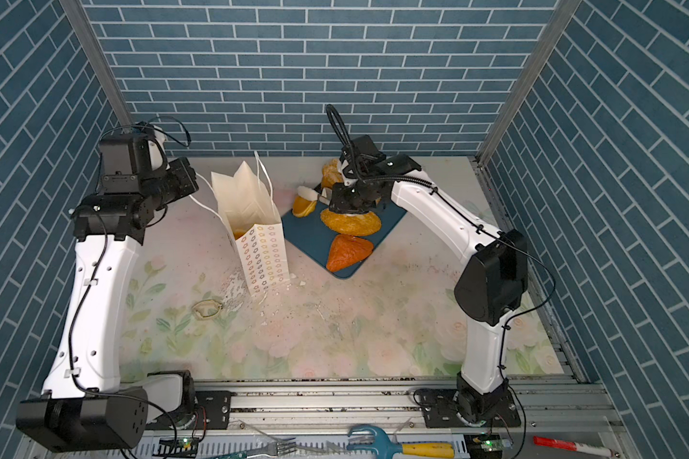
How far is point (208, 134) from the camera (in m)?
1.211
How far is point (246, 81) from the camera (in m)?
1.058
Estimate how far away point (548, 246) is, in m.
0.956
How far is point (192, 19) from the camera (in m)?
0.916
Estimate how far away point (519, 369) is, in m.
0.812
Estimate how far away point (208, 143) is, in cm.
123.9
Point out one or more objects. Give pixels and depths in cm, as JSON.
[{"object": "orange triangular bread", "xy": [344, 251], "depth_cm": 95.5}, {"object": "aluminium rail frame", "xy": [592, 420], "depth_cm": 74.6}]
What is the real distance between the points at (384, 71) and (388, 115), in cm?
16.1
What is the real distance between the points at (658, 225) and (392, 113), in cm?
68.4
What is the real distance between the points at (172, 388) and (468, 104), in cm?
109.8
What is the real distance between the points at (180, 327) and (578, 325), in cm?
96.2
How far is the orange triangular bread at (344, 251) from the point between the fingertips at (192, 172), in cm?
45.7
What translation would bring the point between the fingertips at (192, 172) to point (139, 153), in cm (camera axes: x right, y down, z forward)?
-1.6, -1.7, -20.4
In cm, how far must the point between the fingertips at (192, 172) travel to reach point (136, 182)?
22.2
